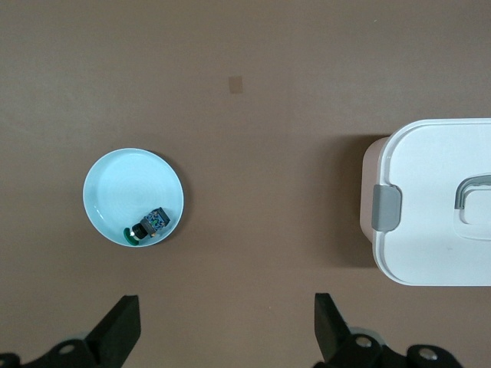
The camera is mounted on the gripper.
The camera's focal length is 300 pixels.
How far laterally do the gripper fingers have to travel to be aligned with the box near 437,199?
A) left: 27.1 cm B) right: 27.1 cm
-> B
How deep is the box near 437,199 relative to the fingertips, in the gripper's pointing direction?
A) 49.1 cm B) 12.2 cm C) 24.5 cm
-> C
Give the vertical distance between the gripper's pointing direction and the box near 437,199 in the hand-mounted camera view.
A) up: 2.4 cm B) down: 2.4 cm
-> A
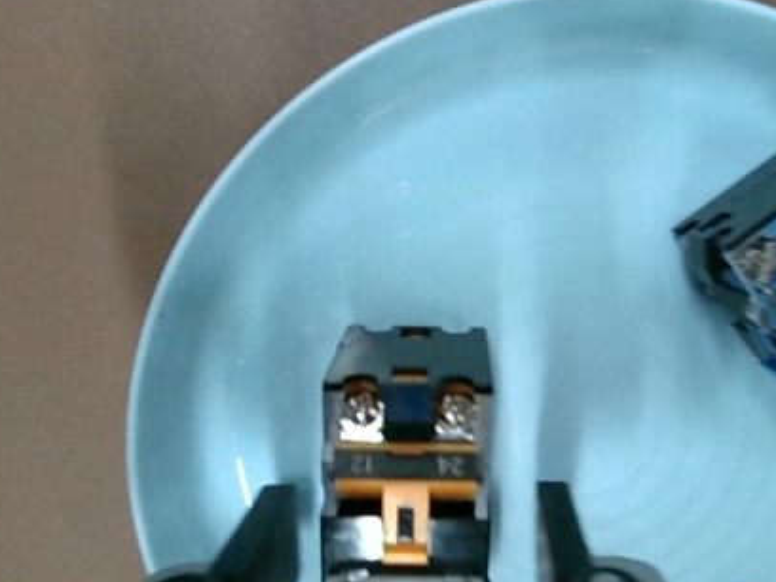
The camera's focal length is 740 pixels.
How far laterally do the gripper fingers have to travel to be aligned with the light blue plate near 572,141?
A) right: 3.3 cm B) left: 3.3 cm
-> A
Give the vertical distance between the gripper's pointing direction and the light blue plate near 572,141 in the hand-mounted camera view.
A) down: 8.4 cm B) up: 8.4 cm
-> B
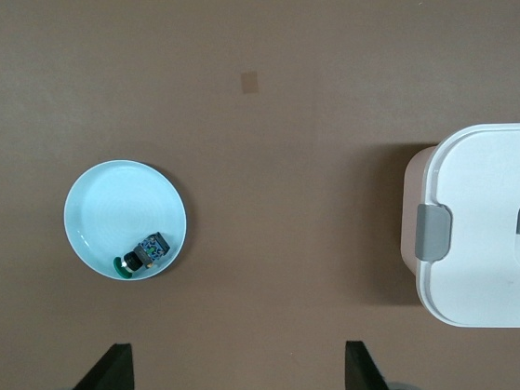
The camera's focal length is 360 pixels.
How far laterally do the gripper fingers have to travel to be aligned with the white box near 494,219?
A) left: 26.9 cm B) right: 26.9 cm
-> B
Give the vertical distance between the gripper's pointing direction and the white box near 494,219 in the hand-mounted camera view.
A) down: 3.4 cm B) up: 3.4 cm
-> B
